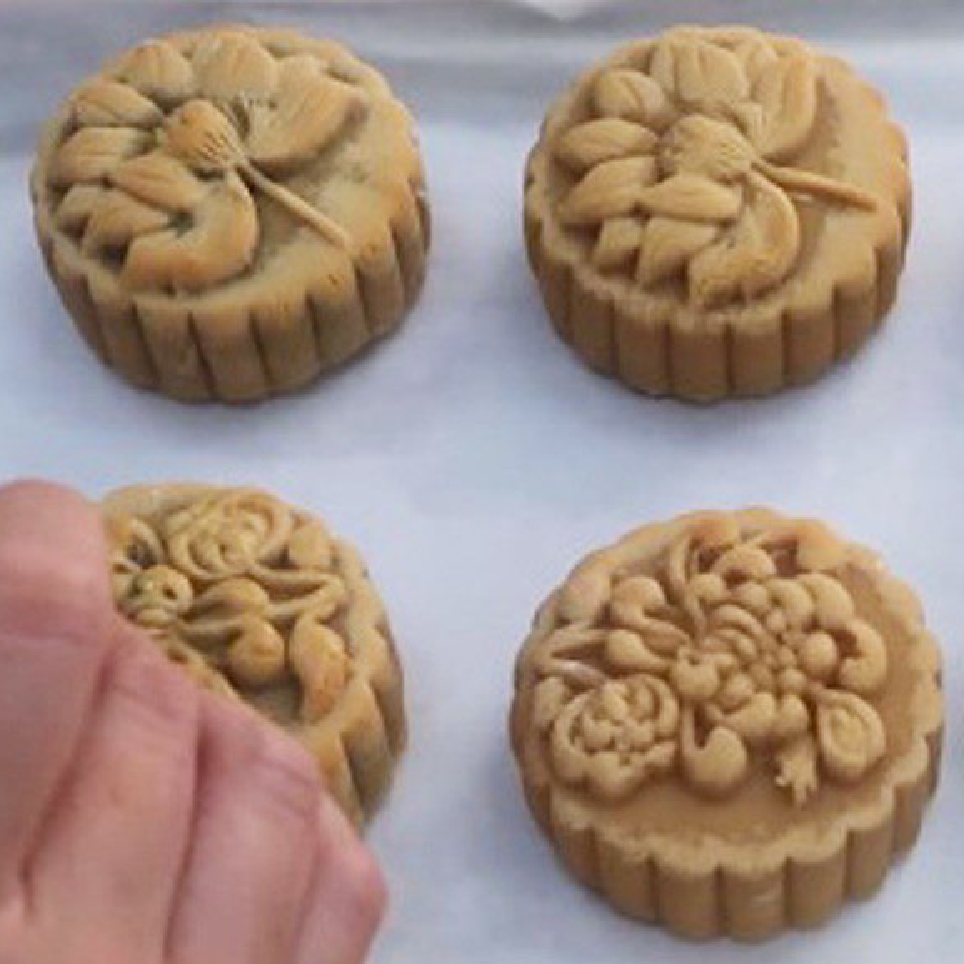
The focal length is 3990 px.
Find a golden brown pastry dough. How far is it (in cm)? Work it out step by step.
Position in the image: (729, 721)
Edges: (522, 781), (936, 664)
Size in pixels = √((936 − 522)² + (781 − 664)²) = 430 px
Actual size ≈ 6.2 cm
Depth = focal length × actual size / size in pixels = 3990 × 6.2 / 430 = 57.5 cm
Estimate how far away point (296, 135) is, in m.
0.642
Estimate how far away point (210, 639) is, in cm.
59.2
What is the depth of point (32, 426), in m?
0.654
